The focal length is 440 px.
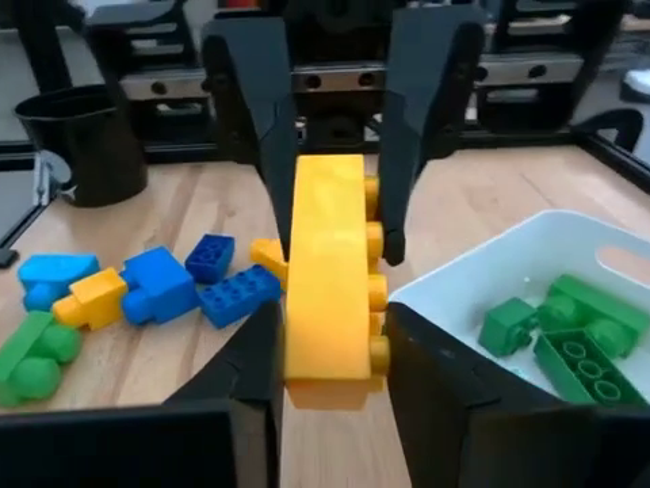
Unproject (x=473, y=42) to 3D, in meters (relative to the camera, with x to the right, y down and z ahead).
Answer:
(0.046, -0.062, 0.139)

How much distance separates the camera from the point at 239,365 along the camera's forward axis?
0.233 feet

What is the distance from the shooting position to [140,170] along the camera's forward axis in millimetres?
530

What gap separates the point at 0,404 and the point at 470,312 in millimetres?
337

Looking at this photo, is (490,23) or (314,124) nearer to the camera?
(490,23)

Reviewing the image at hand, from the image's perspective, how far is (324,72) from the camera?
16.2cm

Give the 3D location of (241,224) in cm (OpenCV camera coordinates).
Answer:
(-9.3, -2.2, 48.2)

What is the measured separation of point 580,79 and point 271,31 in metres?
0.112

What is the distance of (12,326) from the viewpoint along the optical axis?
13.75 inches

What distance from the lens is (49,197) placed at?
1.716ft

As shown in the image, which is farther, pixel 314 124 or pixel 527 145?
pixel 527 145

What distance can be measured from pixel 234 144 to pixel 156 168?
0.483 m

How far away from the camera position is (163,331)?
1.137 feet

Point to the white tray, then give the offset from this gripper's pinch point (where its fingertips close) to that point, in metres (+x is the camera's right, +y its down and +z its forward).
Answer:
(561, 267), offset (0.181, -0.001, 0.246)

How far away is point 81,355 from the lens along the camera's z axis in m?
0.324

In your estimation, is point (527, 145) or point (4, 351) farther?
point (527, 145)

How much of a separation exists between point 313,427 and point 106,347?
6.96 inches

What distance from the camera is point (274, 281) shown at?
369mm
